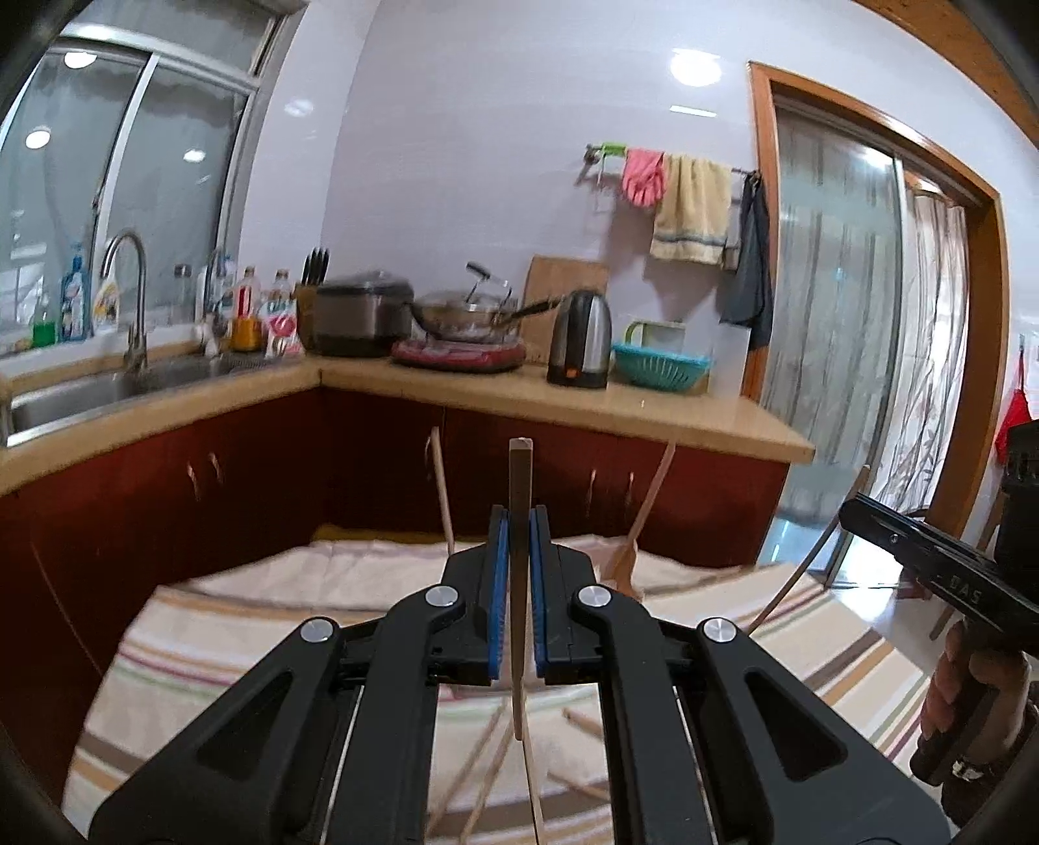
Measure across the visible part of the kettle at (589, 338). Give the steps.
Physical size ≈ 13.6 cm
Endpoints: (553, 334), (611, 341)
Size in pixels = sqrt((611 - 553)^2 + (341 - 334)^2) = 58 px
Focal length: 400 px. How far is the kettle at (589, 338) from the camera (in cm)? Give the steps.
Distance = focal length * physical size / size in pixels = 400 * 13.6 / 58 = 93.8 cm
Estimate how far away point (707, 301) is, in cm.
114.6
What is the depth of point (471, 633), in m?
0.071
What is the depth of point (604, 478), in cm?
77.5
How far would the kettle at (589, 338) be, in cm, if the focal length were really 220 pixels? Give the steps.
Distance = focal length * physical size / size in pixels = 220 * 13.6 / 58 = 51.6 cm
